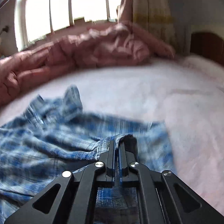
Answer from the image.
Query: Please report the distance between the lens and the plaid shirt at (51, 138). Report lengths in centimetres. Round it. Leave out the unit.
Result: 18
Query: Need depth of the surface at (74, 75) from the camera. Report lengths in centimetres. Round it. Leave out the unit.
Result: 49
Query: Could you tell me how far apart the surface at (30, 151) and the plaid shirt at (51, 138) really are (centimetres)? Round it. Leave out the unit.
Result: 5
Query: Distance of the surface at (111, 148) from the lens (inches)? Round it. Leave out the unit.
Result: 4
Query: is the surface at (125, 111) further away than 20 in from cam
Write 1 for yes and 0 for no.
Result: 0
